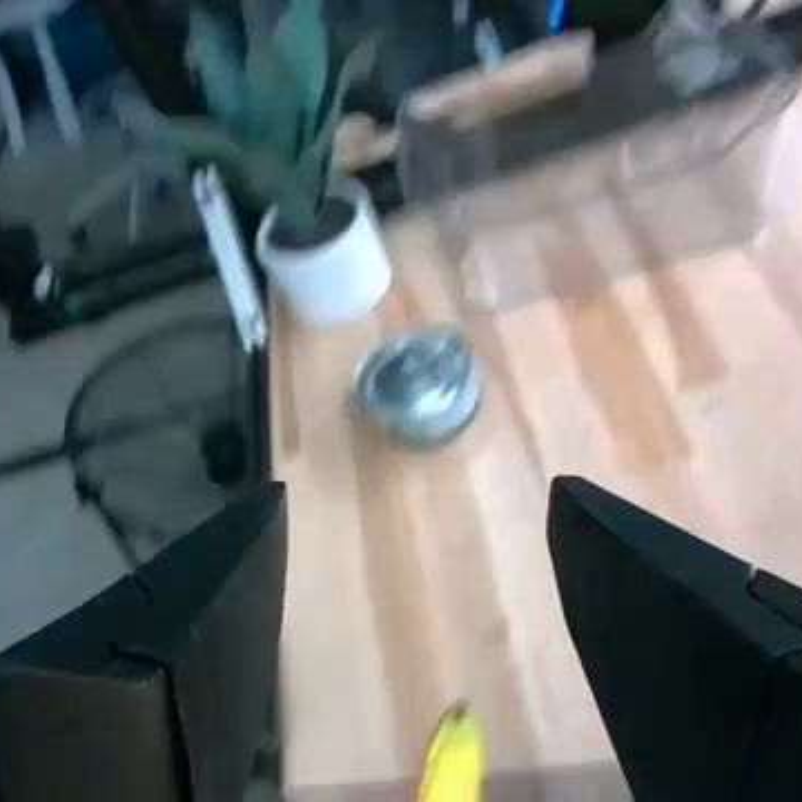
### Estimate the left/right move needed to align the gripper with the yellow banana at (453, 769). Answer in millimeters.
right by 24 mm

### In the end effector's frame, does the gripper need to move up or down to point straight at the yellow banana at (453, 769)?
down

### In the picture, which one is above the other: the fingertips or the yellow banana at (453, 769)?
the fingertips

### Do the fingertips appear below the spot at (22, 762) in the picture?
no

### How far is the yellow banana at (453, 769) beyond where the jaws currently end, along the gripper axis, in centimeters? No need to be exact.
11 cm

